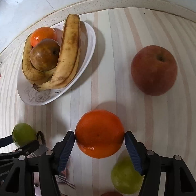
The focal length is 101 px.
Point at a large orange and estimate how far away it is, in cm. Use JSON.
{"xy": [99, 133], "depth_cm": 10.4}
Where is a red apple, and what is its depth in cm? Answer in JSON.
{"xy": [154, 69], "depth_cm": 9.0}
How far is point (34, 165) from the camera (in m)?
0.057
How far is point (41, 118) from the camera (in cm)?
18.3
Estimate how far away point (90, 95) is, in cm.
16.3
